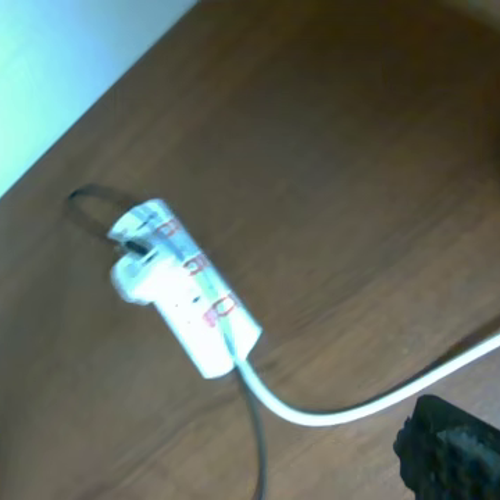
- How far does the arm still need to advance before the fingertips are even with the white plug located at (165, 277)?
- Roughly 33.3 centimeters ahead of the tips.
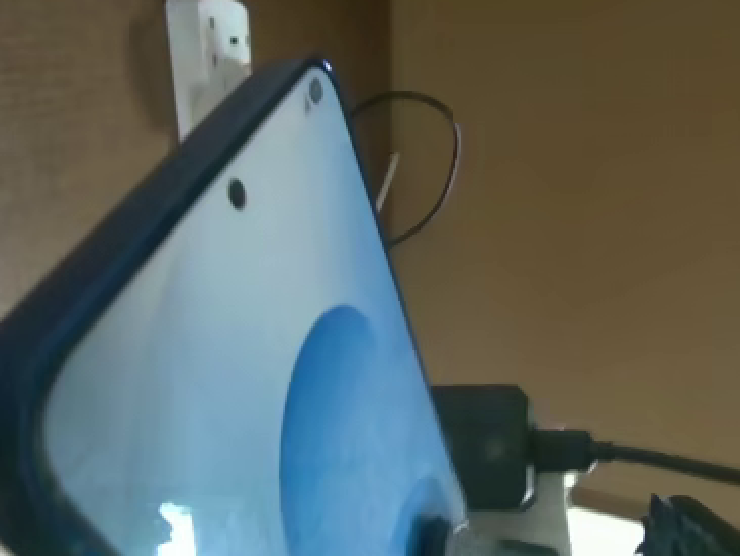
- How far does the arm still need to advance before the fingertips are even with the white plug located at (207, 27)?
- Roughly 37.3 centimeters ahead of the tips.
